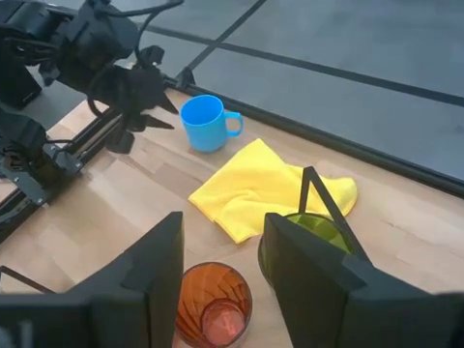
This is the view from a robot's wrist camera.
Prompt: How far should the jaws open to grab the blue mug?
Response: roughly 8.8 cm

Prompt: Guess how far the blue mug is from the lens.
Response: roughly 66.2 cm

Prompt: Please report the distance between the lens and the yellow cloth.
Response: roughly 57.3 cm

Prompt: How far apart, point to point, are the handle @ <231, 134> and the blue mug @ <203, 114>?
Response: roughly 7.7 cm

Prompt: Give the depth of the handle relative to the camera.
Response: roughly 68.7 cm

